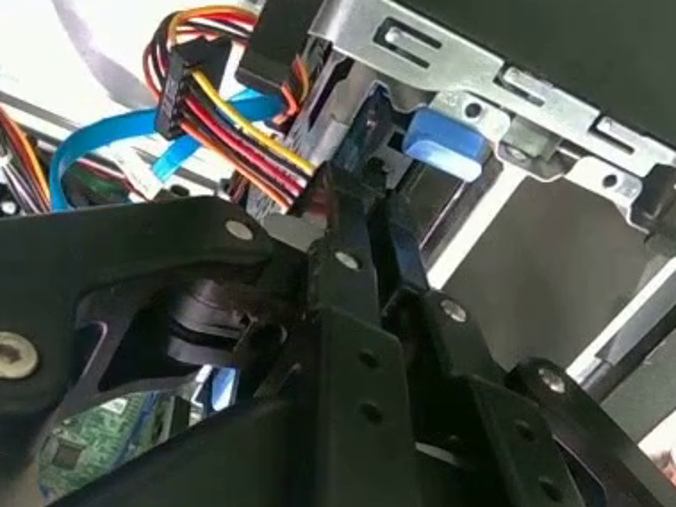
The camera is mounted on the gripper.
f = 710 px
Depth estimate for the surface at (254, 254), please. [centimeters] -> 11.1
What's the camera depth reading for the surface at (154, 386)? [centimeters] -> 11.1
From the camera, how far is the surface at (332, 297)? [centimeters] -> 10.8
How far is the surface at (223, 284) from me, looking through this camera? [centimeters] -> 10.9
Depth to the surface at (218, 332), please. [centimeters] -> 11.2
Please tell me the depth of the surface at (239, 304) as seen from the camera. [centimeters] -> 11.1
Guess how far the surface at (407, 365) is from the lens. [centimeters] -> 12.8
